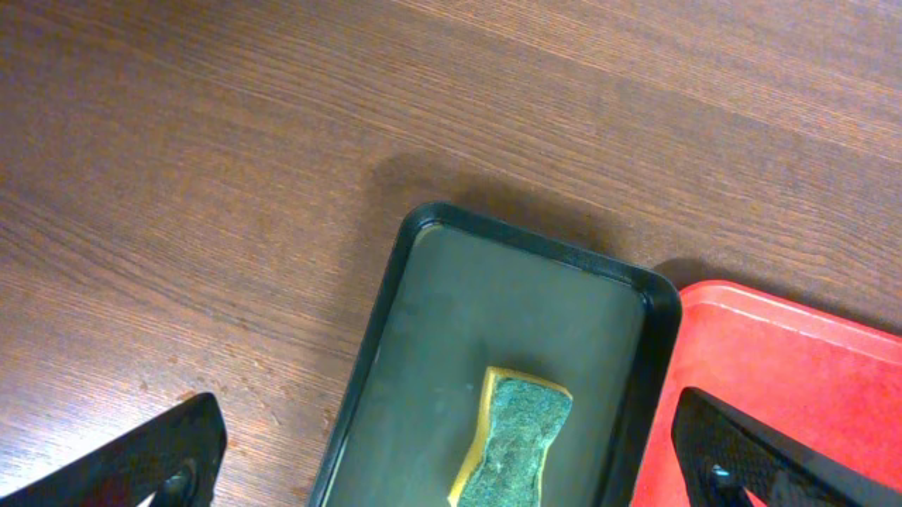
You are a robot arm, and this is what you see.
Q1. When the red tray at (794, 364) is dragged toward the photo's centre, which side of it leads, right or left?
A1. Left

Q2. In the camera view, which side of the sponge, right or left, faces away from the gripper?
A2. Right

Q3. Would a leftward sideways sweep of the gripper, in the camera's view, be the direction that could clip the sponge?
A3. No

Q4. To slip past the red tray at (794, 364) without contact, should the gripper travel along the left or right part of the frame?
A4. Left

